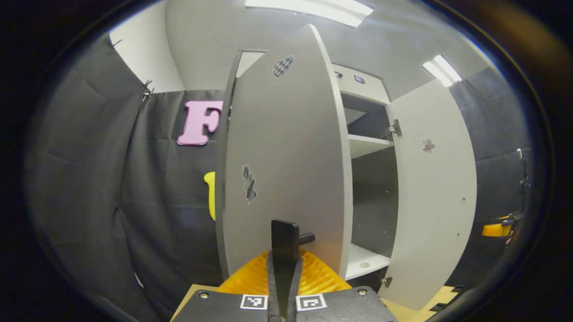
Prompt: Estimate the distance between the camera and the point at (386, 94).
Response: 0.226 meters

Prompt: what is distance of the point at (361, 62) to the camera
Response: 0.824 meters

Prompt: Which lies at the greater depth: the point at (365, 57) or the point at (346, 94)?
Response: The point at (365, 57)

